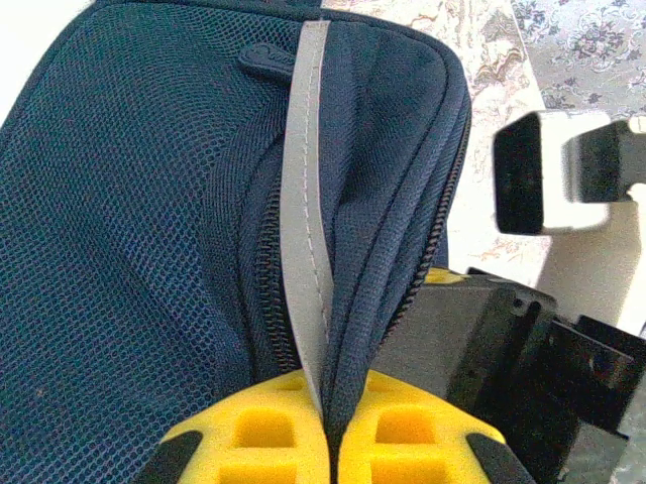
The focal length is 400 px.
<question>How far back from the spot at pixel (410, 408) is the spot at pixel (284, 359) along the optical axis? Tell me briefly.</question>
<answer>Estimated 3 centimeters.</answer>
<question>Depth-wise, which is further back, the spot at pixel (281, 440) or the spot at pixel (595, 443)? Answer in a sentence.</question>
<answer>The spot at pixel (595, 443) is more distant.</answer>
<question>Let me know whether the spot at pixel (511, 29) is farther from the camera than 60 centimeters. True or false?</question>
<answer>False</answer>
